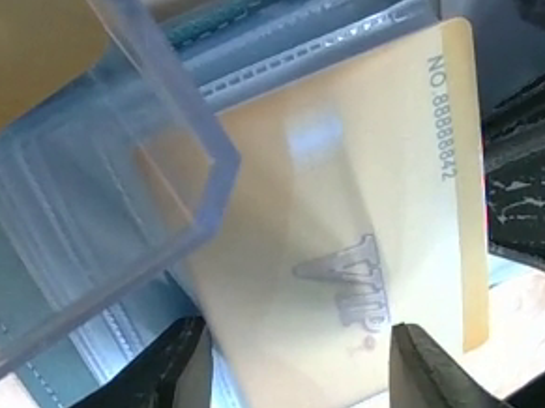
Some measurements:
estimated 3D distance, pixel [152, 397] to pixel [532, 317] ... 6 inches
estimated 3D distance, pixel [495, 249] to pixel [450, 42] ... 2 inches
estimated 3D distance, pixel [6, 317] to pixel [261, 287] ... 2 inches
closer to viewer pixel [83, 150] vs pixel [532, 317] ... pixel [83, 150]
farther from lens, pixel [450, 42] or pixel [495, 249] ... pixel [495, 249]
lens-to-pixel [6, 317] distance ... 6 inches
